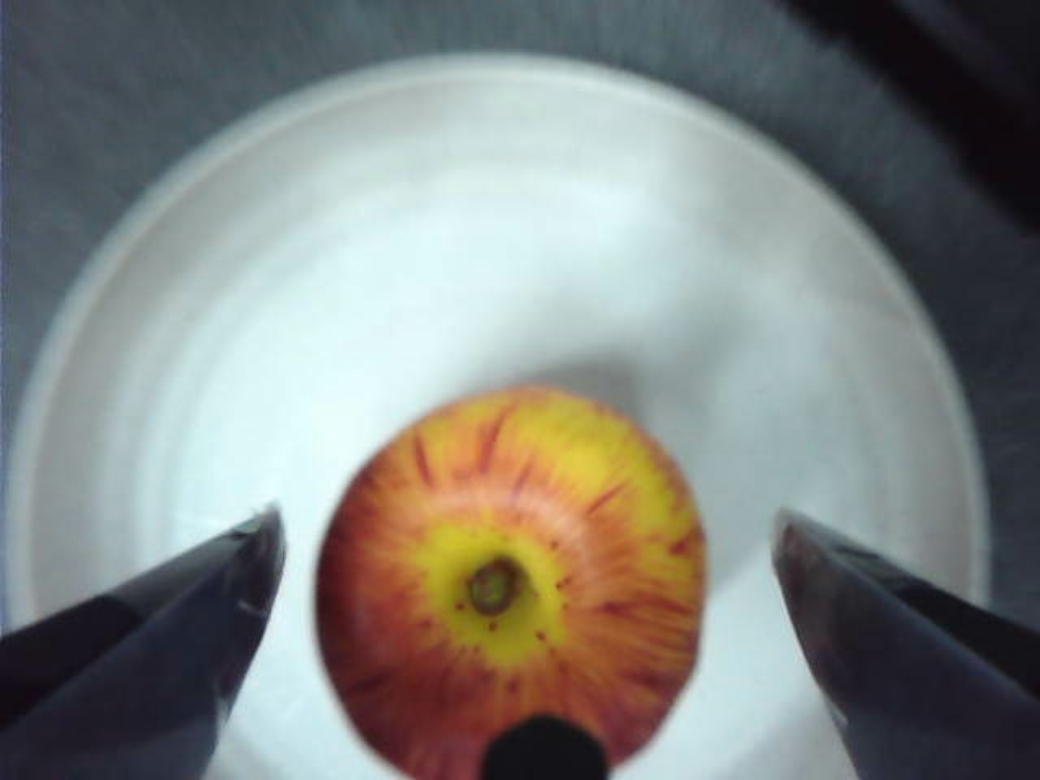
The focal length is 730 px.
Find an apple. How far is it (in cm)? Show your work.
Location: (511, 567)
Edges: (317, 583), (704, 583)
Span in pixels = 704 − 317 = 387 px
True span ≈ 5.9 cm
Distance = focal length × true span ÷ span in pixels = 730 × 5.9 ÷ 387 = 11.1 cm
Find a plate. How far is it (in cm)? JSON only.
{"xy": [420, 234], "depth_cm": 16.9}
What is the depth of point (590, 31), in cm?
17.0
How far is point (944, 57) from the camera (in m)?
0.156
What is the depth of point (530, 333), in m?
0.168
